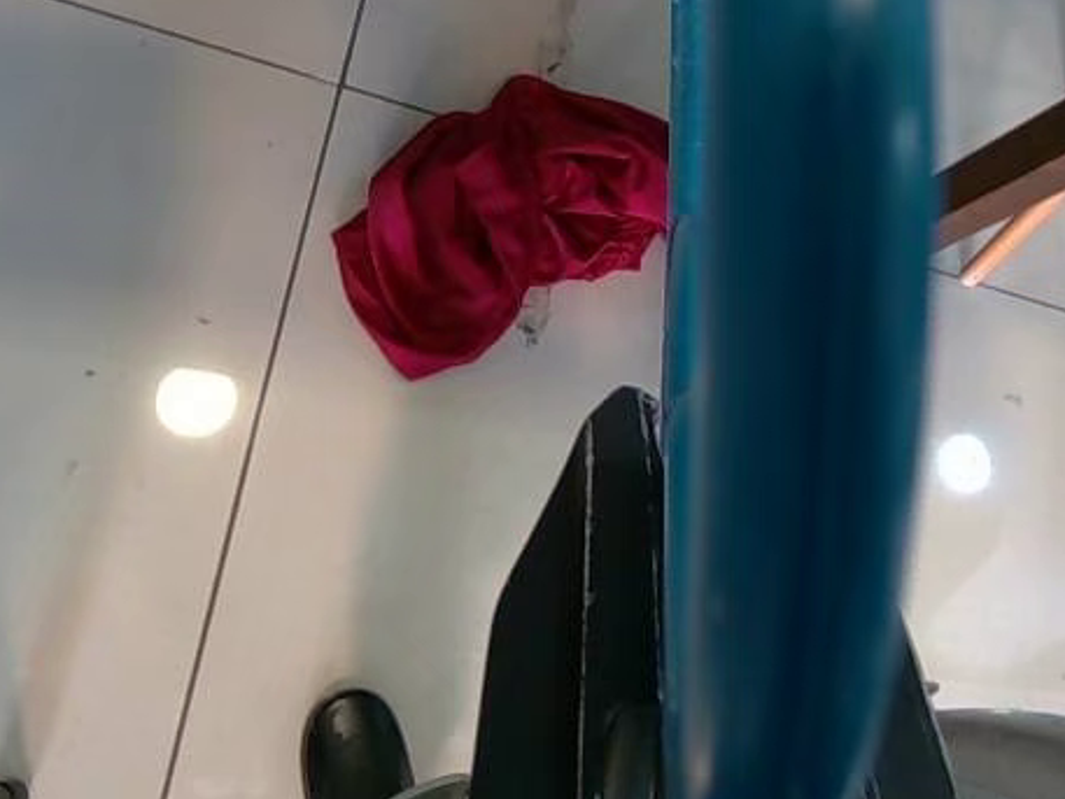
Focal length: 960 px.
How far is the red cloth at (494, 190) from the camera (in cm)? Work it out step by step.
Actual size ≈ 16.5 cm
Opposite edges: (452, 115), (547, 284)
Size in pixels = √((547 - 452)² + (284 - 115)²) = 194 px
Distance from the camera = focal length × actual size / size in pixels = 960 × 16.5 / 194 = 81.6 cm
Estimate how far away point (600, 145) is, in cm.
81.9
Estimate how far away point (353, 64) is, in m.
0.820
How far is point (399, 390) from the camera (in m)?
0.742
